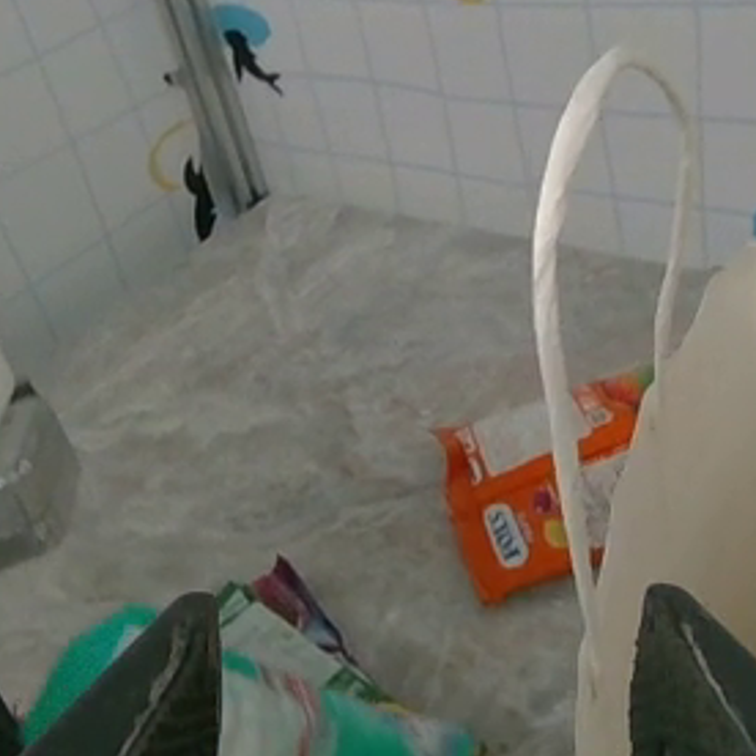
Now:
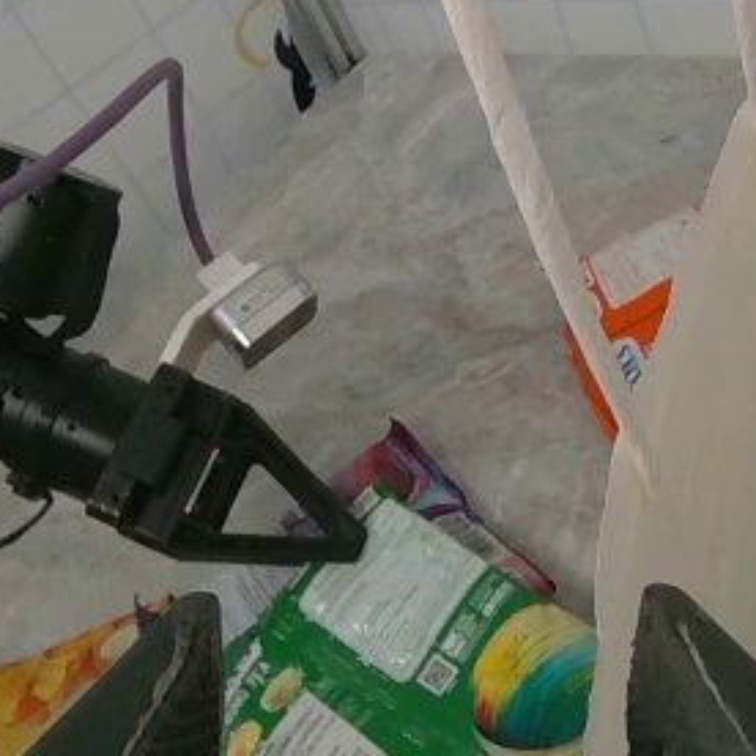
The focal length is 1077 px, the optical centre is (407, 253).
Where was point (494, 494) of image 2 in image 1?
[368, 637]
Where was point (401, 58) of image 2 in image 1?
[304, 203]
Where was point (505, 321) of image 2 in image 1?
[388, 473]
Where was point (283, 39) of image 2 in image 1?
[193, 166]
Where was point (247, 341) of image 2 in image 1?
moved
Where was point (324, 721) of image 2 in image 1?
out of view
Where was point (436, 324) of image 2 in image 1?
[324, 468]
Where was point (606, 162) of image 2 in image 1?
[491, 335]
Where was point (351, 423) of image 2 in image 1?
[235, 554]
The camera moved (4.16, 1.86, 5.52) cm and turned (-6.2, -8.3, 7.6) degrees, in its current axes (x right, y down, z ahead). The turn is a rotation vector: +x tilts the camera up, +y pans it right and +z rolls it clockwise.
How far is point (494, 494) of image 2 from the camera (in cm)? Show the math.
Match in image 1: (368, 637)
Lens distortion: small
Corrected for the turn = (368, 637) rotated by (6.2, 8.3, -7.6) degrees = (565, 504)
Disparity in x = 565 - 494 = 71 px
Pixels from centre = 565 - 407 = 158 px
Depth = (focal length * move right - pixels from centre * move ahead) / disparity = (1077 * 4.16 - 158 * 5.52) / 71 = (4480.32 - 872.16) / 71 = 3608.16 / 71 = 50.8 cm
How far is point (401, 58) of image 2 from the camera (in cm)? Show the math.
Match in image 1: (304, 203)
Lens distortion: small
Corrected for the turn = (304, 203) rotated by (6.2, 8.3, -7.6) degrees = (446, 90)
Disparity in x = 446 - 401 = 45 px
Pixels from centre = 446 - 407 = 39 px
Depth = (focal length * move right - pixels from centre * move ahead) / disparity = (1077 * 4.16 - 39 * 5.52) / 45 = (4480.32 - 215.28) / 45 = 4265.04 / 45 = 94.8 cm
